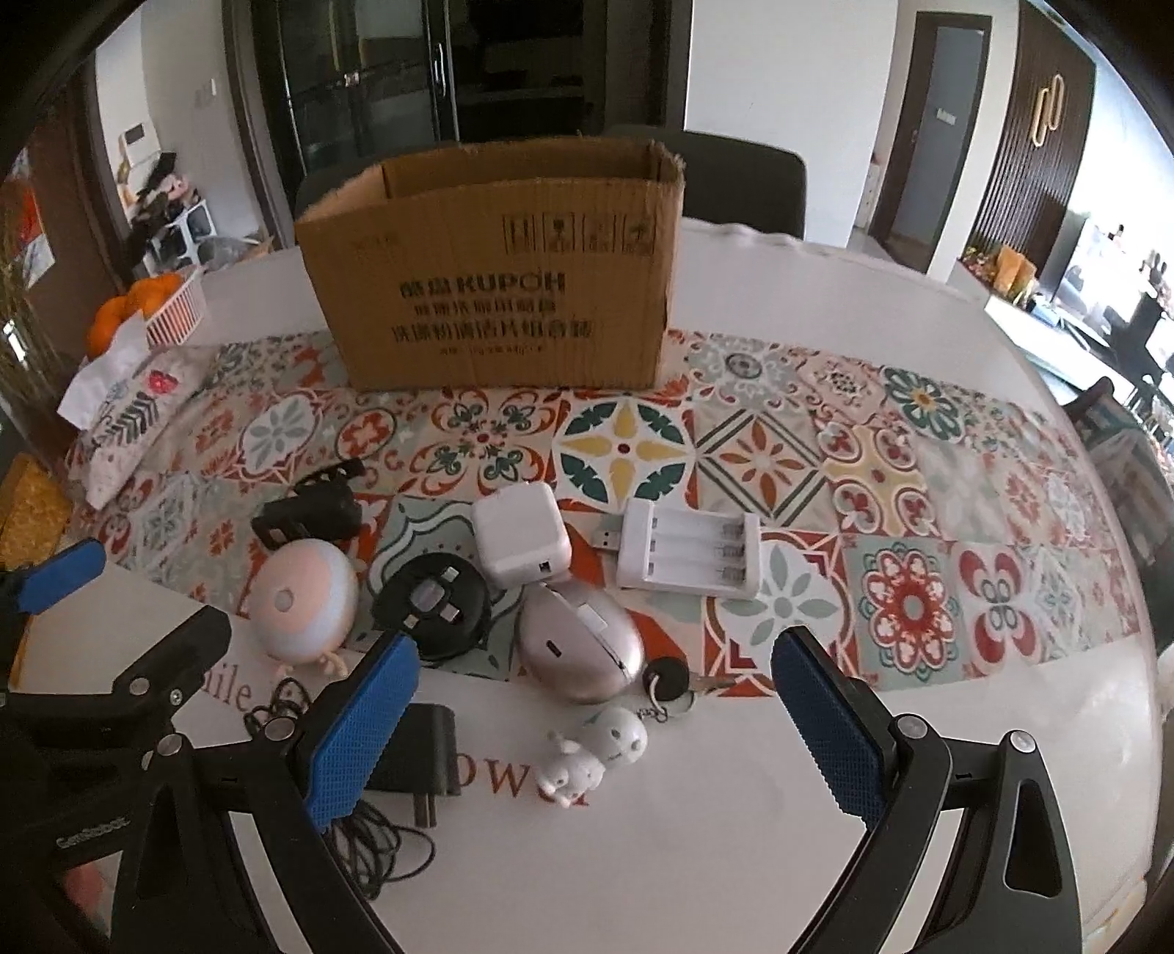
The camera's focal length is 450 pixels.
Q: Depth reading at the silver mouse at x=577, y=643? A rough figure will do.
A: Approximately 183 millimetres
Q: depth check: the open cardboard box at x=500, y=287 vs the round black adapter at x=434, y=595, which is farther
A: The open cardboard box
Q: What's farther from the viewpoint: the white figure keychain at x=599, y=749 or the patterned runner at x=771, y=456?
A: The patterned runner
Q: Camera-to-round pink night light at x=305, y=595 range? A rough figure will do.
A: Approximately 187 millimetres
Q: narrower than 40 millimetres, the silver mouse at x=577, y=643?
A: No
